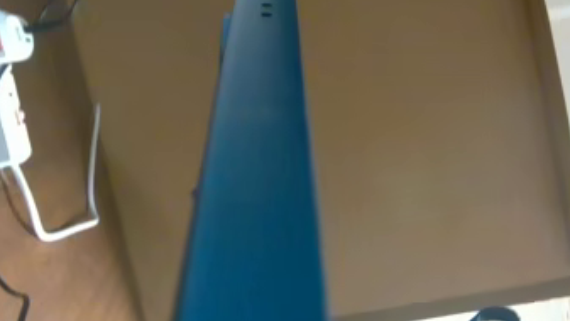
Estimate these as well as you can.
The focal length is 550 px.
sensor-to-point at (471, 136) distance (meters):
0.929
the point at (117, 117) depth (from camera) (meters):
0.923
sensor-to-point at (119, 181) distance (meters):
0.943
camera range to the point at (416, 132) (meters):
0.927
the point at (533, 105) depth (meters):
0.923
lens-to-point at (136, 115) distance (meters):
0.923
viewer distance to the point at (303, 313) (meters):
0.067
